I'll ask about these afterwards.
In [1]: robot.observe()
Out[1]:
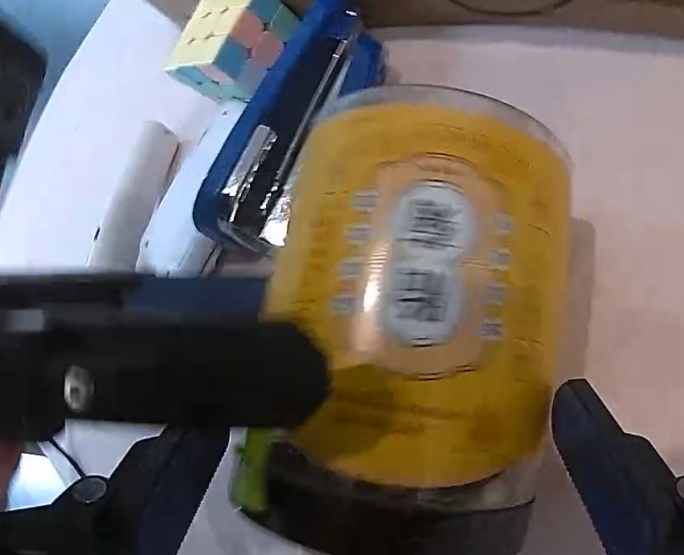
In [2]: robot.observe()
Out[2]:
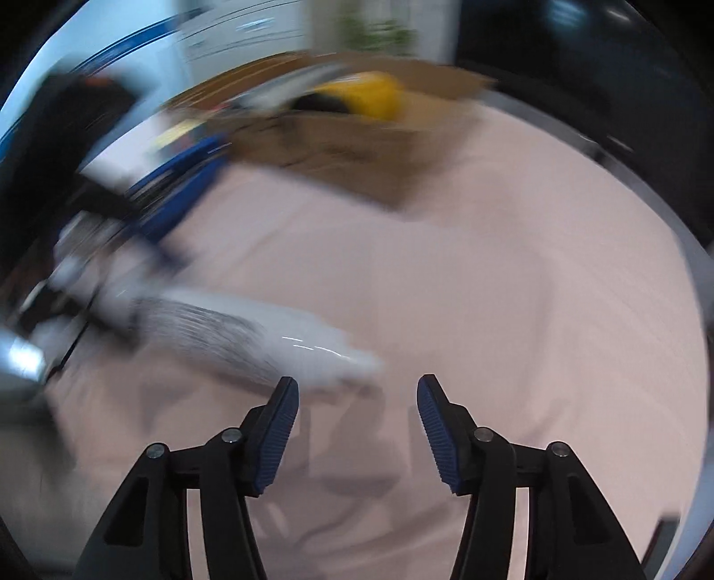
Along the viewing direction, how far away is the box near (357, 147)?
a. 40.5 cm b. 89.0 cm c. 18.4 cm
c. 18.4 cm
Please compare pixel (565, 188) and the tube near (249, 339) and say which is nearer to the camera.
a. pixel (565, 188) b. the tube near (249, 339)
b. the tube near (249, 339)
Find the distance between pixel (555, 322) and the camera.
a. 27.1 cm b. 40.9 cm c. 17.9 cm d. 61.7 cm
c. 17.9 cm
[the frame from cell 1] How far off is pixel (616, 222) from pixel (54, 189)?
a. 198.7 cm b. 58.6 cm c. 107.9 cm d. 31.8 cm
b. 58.6 cm
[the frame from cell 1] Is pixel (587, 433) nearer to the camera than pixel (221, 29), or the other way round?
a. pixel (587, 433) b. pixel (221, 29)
a. pixel (587, 433)
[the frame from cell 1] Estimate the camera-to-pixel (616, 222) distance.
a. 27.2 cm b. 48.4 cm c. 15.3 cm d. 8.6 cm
c. 15.3 cm
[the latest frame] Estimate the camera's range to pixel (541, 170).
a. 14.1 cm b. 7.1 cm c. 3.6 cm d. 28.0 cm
d. 28.0 cm
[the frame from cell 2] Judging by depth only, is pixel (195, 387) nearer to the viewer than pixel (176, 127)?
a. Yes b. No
a. Yes
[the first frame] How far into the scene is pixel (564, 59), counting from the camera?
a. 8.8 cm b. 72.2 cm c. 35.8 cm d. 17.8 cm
d. 17.8 cm
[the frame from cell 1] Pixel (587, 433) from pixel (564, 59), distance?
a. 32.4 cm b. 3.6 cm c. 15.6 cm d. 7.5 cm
c. 15.6 cm
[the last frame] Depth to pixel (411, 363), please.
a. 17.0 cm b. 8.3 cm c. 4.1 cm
a. 17.0 cm
